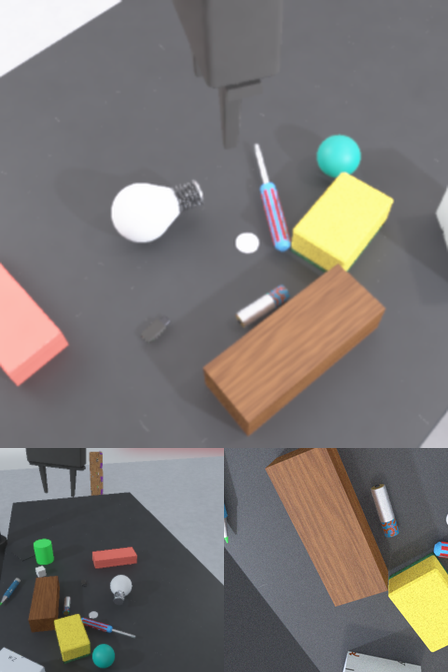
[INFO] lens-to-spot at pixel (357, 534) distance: 363 mm.
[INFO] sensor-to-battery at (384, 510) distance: 375 mm.
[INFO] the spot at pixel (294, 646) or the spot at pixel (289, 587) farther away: The spot at pixel (294, 646).
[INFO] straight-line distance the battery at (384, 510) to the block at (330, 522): 54 mm.
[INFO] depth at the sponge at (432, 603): 387 mm.
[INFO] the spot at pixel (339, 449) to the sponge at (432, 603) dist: 170 mm.
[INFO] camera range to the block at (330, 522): 362 mm.
